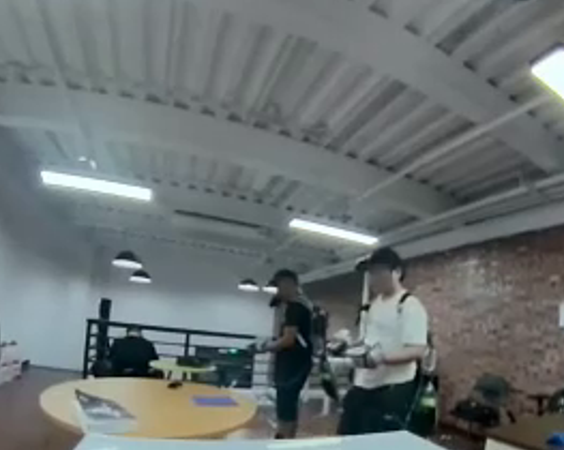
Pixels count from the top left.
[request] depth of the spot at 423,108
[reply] It's about 2.51m away.
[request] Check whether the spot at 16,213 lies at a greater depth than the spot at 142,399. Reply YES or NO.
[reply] YES
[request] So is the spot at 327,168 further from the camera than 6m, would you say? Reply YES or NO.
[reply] NO
